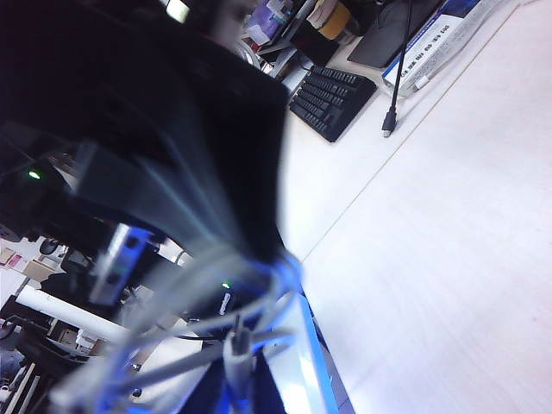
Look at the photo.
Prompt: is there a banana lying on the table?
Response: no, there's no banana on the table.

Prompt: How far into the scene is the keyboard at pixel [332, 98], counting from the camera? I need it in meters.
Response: approximately 0.820 m

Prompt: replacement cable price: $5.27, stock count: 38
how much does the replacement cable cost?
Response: $5.27

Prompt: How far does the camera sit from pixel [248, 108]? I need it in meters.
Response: approximately 0.148 m

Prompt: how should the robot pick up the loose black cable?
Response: grip it gently near the plug and lift slowly so it doesn't snag or get yanked.

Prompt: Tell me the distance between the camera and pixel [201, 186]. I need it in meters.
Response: approximately 0.106 m

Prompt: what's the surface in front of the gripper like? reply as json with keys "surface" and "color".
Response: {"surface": "tabletop", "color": "white"}

